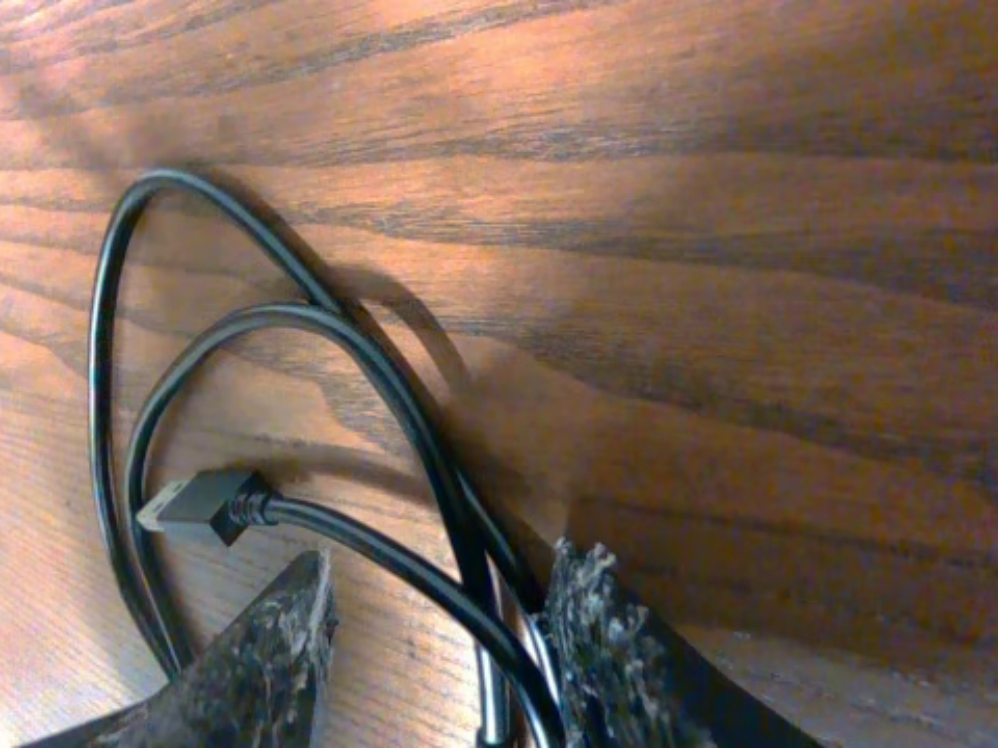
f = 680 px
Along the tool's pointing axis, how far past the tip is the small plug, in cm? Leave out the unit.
3.5
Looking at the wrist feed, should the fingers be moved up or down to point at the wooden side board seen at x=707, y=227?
up
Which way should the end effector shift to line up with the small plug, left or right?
left
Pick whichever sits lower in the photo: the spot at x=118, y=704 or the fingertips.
the spot at x=118, y=704
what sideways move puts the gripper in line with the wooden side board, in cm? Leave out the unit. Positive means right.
2.9
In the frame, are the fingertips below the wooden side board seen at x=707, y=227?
yes
